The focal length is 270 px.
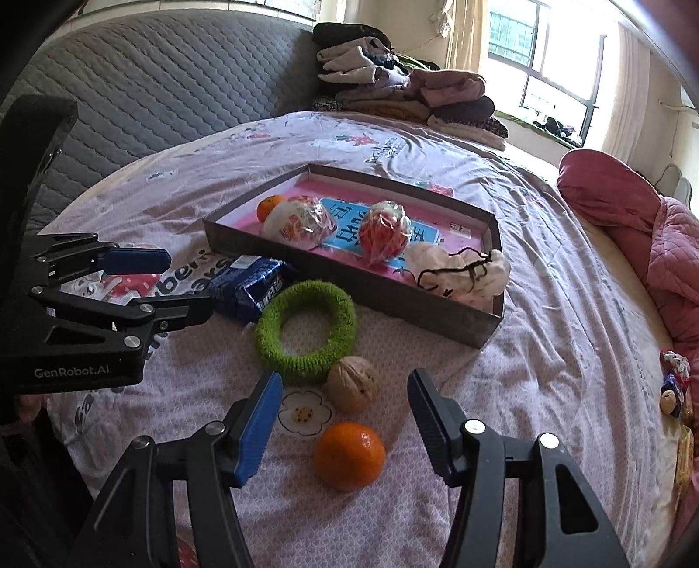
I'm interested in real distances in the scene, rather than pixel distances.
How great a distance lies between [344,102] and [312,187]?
3.594ft

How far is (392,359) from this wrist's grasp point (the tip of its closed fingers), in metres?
0.064

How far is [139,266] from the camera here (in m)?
0.147

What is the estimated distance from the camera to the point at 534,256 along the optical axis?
0.307m

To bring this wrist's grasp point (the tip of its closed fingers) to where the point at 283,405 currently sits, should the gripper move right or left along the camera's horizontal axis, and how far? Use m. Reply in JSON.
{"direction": "left", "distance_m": 0.040}

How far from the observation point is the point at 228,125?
752mm

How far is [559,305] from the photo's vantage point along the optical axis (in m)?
0.233

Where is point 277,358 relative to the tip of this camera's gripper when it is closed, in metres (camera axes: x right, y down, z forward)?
(-0.043, -0.005, 0.026)

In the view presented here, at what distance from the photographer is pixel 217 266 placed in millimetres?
241

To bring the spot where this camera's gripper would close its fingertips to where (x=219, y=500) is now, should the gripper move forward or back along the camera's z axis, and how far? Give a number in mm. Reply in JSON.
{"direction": "back", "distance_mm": 83}

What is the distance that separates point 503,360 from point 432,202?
253 millimetres

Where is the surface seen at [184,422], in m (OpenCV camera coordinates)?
(-0.103, 0.074, 0.136)

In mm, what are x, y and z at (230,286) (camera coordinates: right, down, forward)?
(-84, -14, 182)

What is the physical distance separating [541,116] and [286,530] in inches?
134.10

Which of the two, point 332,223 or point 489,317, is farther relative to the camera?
point 332,223

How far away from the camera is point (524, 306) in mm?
237

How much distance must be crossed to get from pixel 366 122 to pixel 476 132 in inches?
21.37

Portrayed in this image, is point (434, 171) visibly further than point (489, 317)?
Yes

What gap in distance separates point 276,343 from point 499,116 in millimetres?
2934

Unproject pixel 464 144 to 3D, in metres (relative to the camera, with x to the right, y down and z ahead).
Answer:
(0.375, -0.516, 0.687)

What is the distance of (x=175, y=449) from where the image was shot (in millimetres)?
65

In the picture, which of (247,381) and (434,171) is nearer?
(247,381)

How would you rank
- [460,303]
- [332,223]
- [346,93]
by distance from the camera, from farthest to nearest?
[346,93], [332,223], [460,303]

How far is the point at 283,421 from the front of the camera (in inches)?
5.92

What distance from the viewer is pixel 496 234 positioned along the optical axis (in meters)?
0.285

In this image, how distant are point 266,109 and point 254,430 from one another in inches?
48.24

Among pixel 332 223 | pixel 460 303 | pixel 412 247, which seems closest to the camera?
pixel 460 303
